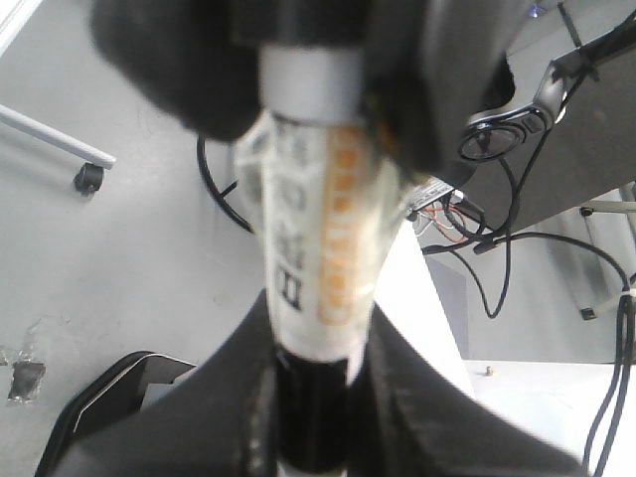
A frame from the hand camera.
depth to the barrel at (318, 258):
8 centimeters
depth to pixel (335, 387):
9 centimeters
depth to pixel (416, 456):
6 centimeters
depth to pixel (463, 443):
6 centimeters
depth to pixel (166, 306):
105 centimeters
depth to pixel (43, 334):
89 centimeters
